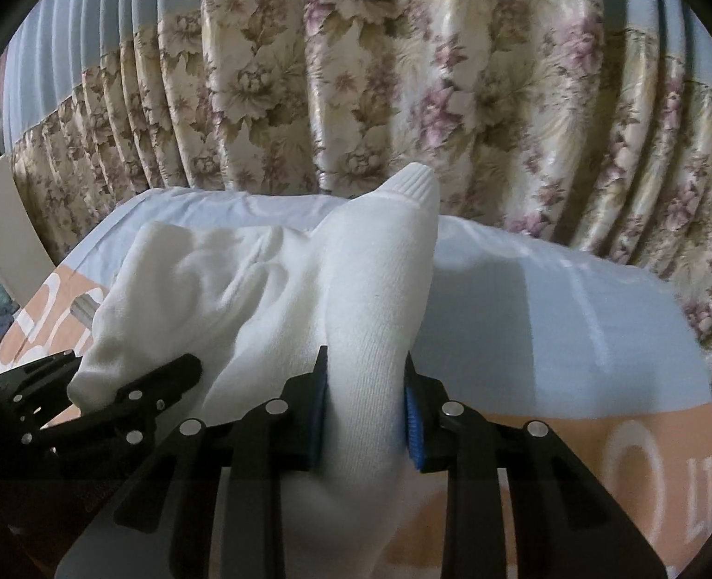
is the flowered curtain at pixel 406,80 closer than 990 millimeters to the camera
Yes

Determine whether point 467,375 is positioned farther from the camera than point 220,181.
No

How much further from the lens than point 536,477 is point 515,164? Measure in mm.
Approx. 395 millimeters

Find the distance between point 530,169 and the camera. Measure in mm.
Approx. 408 millimeters

How much distance lies between point 467,375 and the flowered curtain at pixel 406,80, point to point? Measure in mm.
Approx. 499 millimeters

Now find how far point 220,181 is from point 282,147. Measure in mm.
Approx. 216 millimeters

Give me the range from the camera to point 282,147. Measure in mm.
Approx. 584 millimeters

